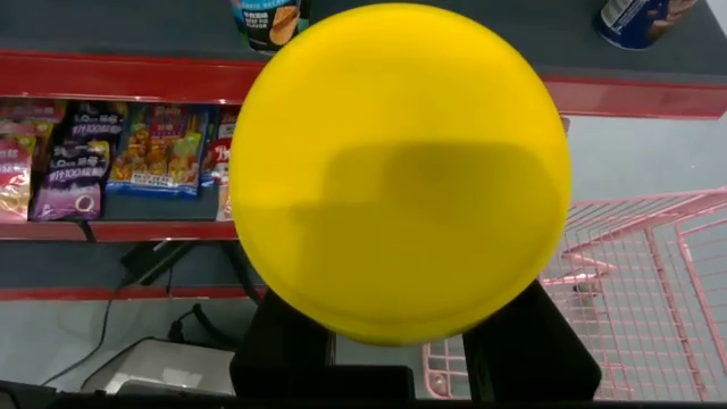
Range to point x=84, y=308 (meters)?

roughly 1.071 m

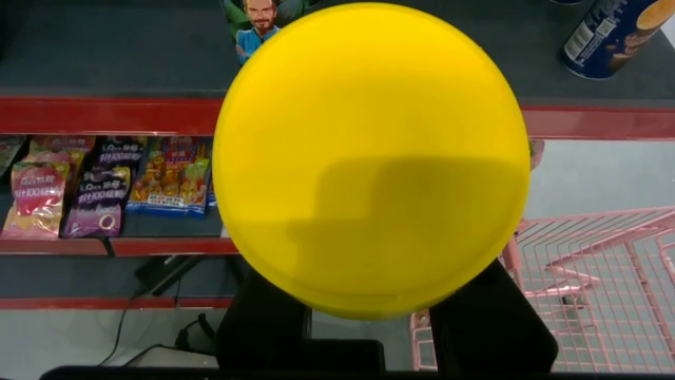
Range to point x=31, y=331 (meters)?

roughly 1.082 m

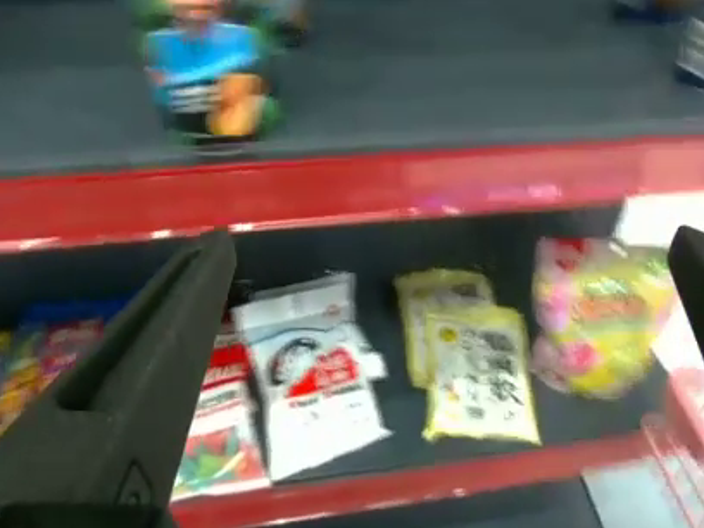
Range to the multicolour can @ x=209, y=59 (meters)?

roughly 0.307 m

